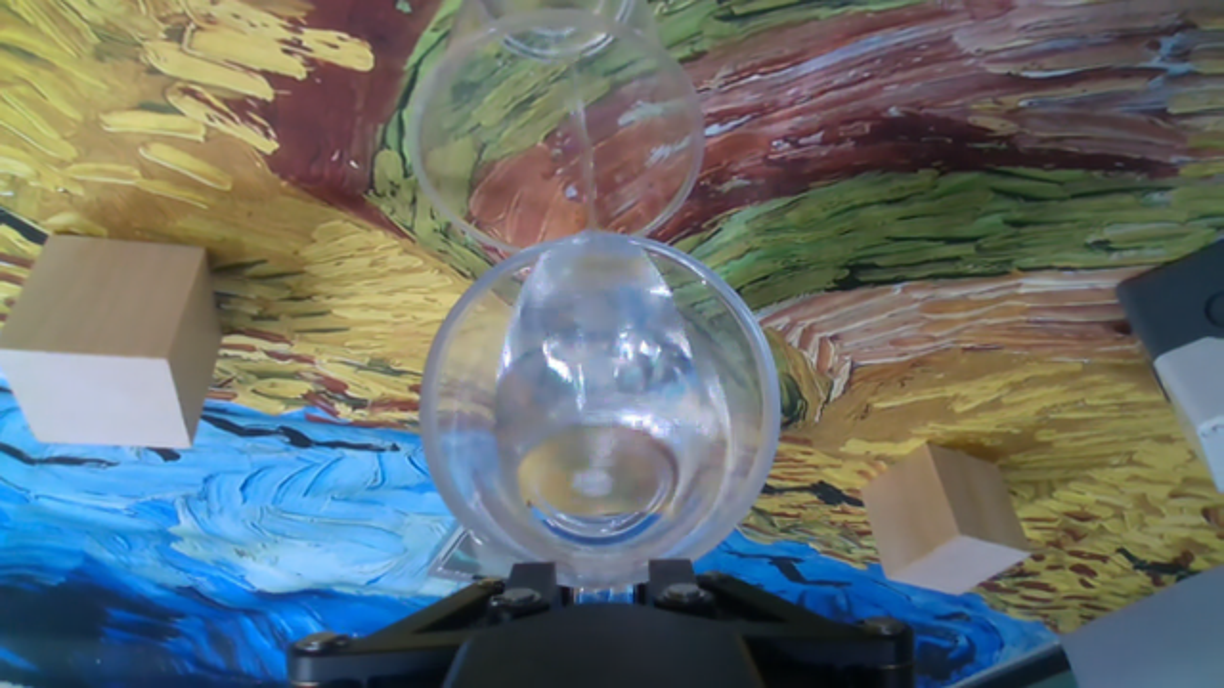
Prompt: gripper aperture needed for the wooden block near (941, 515)?
Response: roughly 81 mm

Prompt: What depth does the camera see the wooden block near (941, 515) at?
Response: roughly 482 mm

